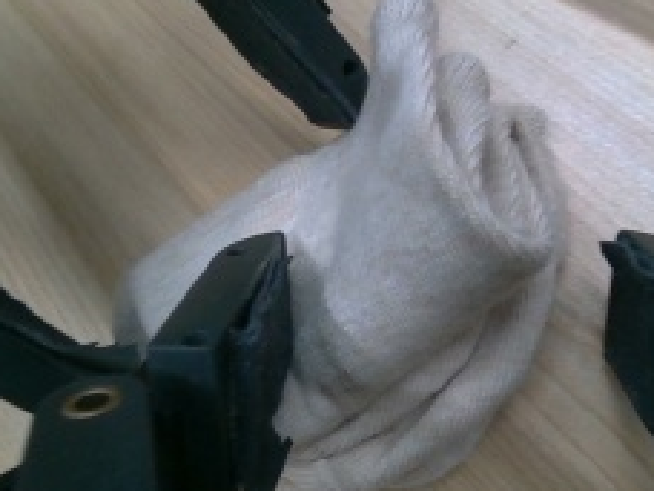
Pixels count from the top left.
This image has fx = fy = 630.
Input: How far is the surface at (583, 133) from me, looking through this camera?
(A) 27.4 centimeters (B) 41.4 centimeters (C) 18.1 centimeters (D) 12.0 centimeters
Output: (D) 12.0 centimeters
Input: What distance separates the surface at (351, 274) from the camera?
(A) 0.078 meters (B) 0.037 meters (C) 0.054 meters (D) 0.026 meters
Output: (A) 0.078 meters
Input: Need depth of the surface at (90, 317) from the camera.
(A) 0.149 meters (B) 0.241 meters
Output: (A) 0.149 meters
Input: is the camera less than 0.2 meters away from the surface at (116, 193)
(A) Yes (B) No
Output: (A) Yes
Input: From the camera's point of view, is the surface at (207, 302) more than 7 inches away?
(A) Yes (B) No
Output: (B) No
